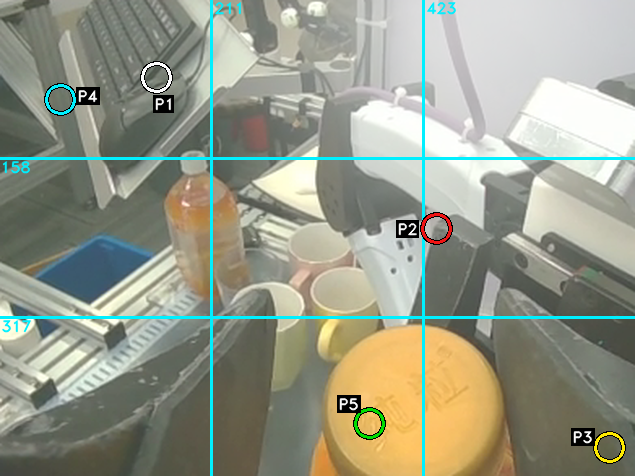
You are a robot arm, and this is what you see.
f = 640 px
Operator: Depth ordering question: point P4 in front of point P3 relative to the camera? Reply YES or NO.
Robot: NO
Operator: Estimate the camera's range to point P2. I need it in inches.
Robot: Somewhere near 8.9 inches.
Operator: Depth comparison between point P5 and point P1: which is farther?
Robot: It's point P1.
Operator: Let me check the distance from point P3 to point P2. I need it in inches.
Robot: About 6.3 inches, straight-line.
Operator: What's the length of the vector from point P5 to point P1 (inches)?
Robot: 21.7 inches or so.
